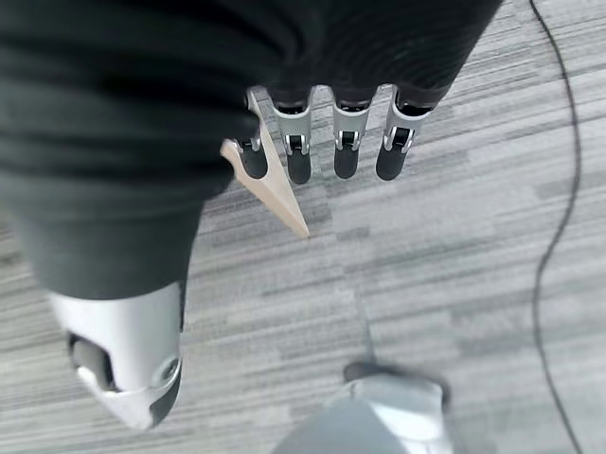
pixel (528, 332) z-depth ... 20 in
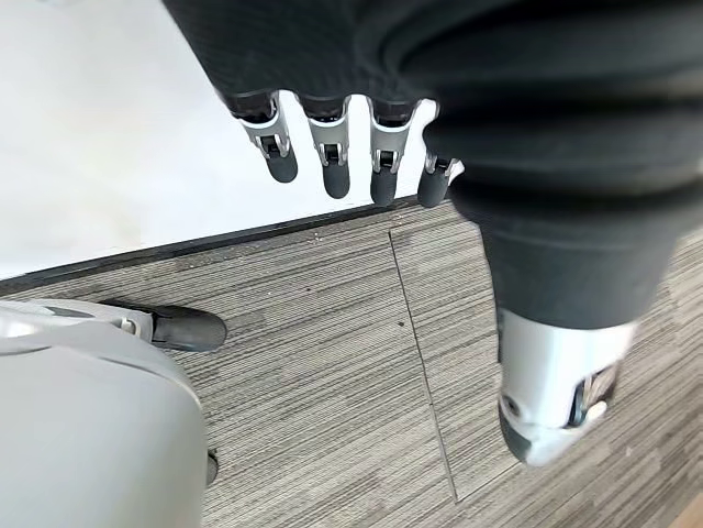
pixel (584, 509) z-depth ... 36 in
